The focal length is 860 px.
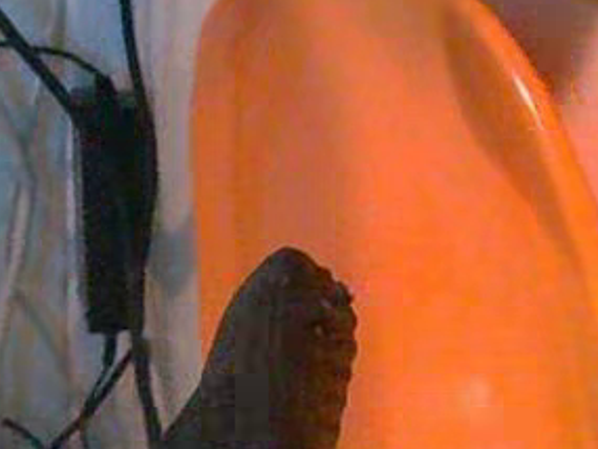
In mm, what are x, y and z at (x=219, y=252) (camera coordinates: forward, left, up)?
(257, 23, -9)

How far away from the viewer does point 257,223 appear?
0.782 ft

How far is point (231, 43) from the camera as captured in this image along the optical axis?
215mm

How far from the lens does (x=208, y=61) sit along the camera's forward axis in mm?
230

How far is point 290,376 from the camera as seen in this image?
0.08m

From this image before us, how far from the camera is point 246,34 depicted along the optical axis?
0.20m

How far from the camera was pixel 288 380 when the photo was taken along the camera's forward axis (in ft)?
0.26

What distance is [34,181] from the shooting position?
484mm

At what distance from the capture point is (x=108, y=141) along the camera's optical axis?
0.44 meters

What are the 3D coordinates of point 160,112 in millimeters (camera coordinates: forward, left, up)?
(404, 63, 51)

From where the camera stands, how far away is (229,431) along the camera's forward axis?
72 millimetres

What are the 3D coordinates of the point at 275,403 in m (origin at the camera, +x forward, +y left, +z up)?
(0.075, 0.002, -0.016)
